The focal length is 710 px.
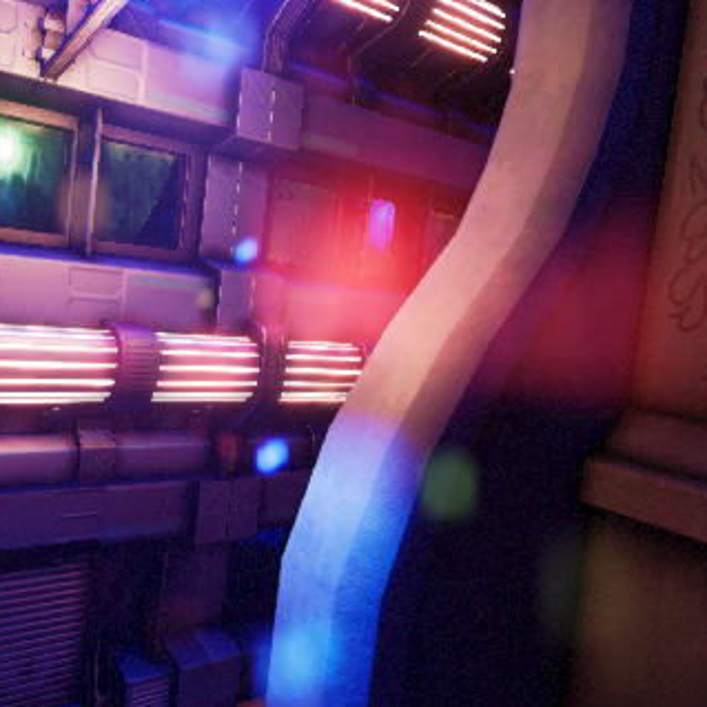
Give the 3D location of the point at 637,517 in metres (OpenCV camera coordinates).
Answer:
(2.64, 1.56, 7.25)

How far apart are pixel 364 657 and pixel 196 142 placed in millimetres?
5751

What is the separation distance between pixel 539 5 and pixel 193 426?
5737 millimetres

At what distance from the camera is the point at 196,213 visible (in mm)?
8256

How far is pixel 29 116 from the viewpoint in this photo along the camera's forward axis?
6.81m

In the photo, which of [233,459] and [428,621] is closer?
[428,621]

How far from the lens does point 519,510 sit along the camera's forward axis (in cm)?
701

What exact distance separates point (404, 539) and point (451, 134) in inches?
268

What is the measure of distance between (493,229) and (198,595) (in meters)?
5.77

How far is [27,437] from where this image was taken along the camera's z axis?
7.14 m

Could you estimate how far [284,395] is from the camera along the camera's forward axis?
27.2ft

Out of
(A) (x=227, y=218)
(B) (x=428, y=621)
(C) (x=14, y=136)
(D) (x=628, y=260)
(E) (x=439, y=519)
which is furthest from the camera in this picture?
(A) (x=227, y=218)

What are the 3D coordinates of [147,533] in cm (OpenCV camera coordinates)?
(-236, 203, 781)

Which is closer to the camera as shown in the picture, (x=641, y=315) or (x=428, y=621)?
(x=428, y=621)

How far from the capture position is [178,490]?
8.01m

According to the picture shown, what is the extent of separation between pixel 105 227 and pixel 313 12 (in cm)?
353

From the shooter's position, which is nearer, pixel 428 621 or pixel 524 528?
pixel 428 621

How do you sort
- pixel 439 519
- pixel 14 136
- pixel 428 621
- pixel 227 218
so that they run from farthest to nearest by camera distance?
1. pixel 227 218
2. pixel 14 136
3. pixel 428 621
4. pixel 439 519

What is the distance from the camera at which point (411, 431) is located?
5.72 metres

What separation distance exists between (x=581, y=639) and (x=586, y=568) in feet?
2.46

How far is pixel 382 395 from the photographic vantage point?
603cm

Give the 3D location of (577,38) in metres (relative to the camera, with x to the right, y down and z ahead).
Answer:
(1.98, -2.87, 6.73)

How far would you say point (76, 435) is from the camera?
7445 mm
